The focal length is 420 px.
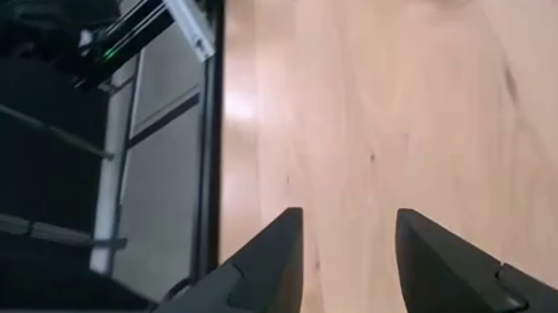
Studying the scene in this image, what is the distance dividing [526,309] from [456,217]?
0.552ft

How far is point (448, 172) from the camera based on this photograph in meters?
0.226

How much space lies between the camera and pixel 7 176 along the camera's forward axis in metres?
2.020

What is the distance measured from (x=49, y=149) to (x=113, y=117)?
44.5cm

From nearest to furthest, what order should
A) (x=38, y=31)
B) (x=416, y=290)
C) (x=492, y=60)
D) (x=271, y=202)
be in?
1. (x=416, y=290)
2. (x=492, y=60)
3. (x=271, y=202)
4. (x=38, y=31)

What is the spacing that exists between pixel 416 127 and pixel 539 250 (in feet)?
0.326

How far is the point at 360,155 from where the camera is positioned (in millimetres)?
273

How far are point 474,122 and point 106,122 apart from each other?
2606 mm

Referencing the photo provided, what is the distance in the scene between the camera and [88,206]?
7.297 feet

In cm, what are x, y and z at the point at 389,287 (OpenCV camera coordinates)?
(6.1, 7.3, 22.5)

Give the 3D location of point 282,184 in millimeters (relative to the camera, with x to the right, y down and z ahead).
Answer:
(4, 21, 314)

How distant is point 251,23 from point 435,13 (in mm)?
208

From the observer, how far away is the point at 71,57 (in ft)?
1.969

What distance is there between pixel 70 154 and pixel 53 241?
1.653ft

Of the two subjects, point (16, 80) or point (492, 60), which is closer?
point (492, 60)

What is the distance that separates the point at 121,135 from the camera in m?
2.517

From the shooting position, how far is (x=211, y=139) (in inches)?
15.41

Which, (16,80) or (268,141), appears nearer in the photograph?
(268,141)

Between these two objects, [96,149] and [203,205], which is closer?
[203,205]

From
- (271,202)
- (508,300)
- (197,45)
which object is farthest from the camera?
(197,45)

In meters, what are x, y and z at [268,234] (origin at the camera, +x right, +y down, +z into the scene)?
(-0.002, 0.016, 0.086)

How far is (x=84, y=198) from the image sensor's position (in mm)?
2229

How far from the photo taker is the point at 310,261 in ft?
0.882
